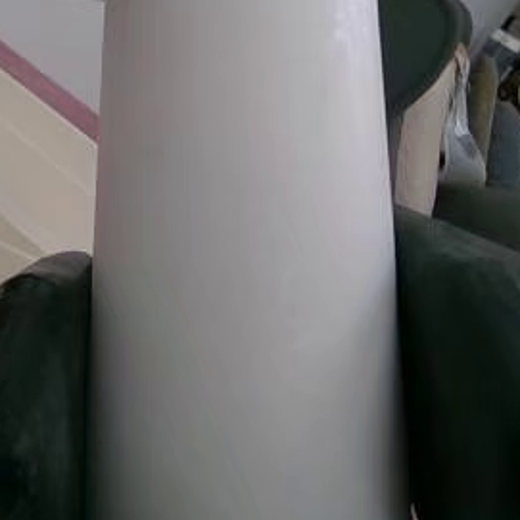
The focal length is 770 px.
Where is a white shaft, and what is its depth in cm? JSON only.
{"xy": [246, 467], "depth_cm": 6.8}
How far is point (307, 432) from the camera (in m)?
0.07
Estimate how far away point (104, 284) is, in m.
0.08
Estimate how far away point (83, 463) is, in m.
0.07
